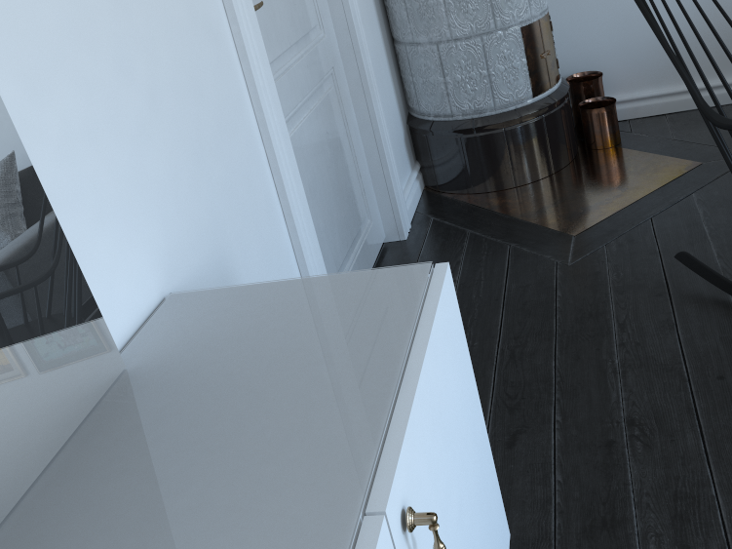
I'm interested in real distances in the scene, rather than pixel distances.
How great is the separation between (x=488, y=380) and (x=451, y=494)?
45.4 inches

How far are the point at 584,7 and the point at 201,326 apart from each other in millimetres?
7747

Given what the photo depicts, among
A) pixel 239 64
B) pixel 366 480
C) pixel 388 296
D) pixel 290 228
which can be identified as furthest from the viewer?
pixel 388 296

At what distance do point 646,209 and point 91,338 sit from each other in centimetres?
235

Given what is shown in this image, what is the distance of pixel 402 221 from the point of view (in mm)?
3417

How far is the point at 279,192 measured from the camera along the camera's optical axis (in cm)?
228

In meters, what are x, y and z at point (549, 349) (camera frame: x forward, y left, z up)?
(2.53, -0.53, -0.21)

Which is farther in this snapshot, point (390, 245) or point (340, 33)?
point (390, 245)

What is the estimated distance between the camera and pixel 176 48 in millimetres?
1815

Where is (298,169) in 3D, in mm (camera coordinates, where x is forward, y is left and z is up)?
(2598, 204, 318)

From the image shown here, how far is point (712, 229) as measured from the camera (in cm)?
292

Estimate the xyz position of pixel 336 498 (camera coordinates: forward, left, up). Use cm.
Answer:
(971, 30, -237)

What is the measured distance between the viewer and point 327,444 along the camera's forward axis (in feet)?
32.9

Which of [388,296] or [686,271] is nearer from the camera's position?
[686,271]

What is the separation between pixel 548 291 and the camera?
2.82 m

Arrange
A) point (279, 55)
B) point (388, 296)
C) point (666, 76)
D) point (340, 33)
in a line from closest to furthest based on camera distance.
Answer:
point (279, 55)
point (340, 33)
point (666, 76)
point (388, 296)

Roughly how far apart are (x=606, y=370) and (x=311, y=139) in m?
1.13

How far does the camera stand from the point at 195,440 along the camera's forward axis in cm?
1007

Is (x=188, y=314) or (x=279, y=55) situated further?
(x=188, y=314)

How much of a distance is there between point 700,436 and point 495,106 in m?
1.82

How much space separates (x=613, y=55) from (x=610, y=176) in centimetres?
80

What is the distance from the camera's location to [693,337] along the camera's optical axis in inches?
94.9

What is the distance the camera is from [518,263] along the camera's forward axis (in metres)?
3.04
